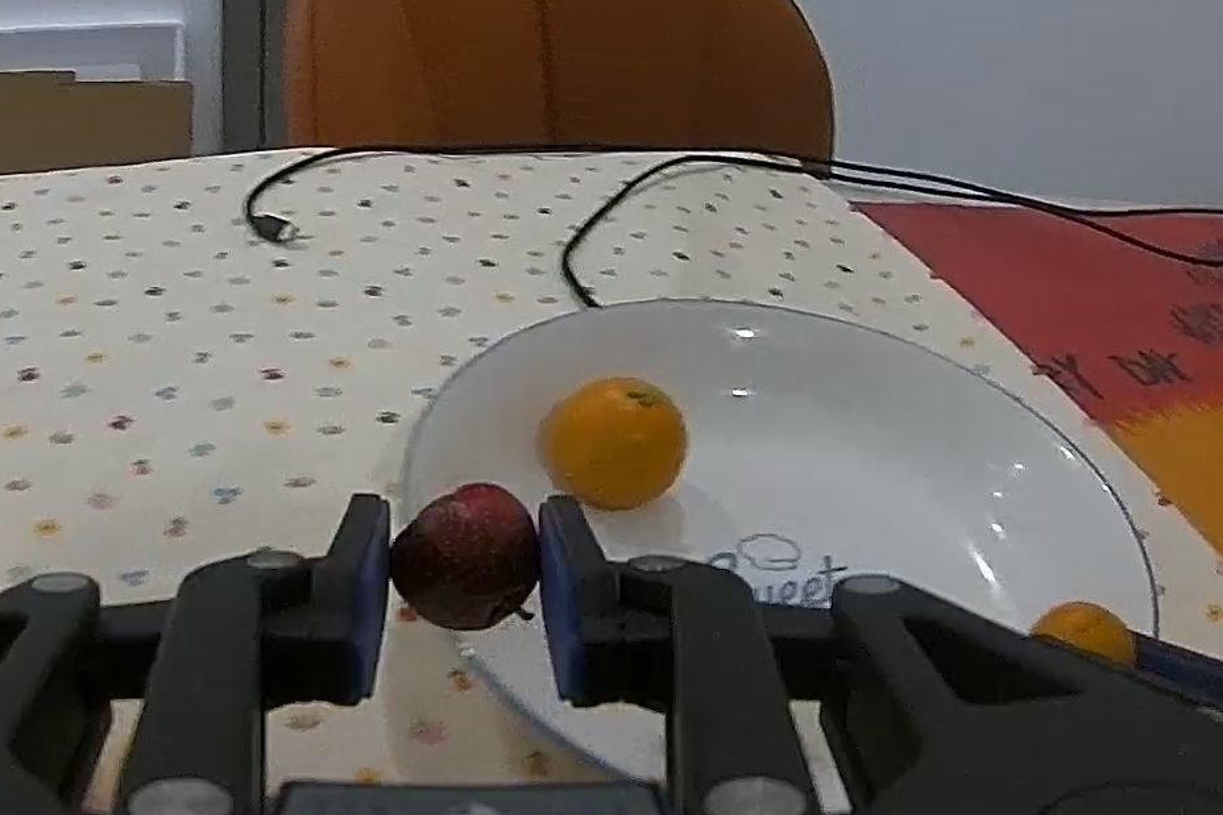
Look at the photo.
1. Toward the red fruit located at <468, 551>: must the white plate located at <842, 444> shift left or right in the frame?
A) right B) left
B
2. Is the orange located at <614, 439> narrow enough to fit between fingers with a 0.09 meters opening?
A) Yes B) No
A
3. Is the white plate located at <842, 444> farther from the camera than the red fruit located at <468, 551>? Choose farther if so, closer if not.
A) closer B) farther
B
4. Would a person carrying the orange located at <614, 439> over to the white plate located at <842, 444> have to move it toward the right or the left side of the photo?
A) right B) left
A
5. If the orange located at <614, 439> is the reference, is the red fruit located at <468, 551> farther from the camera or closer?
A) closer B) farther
A
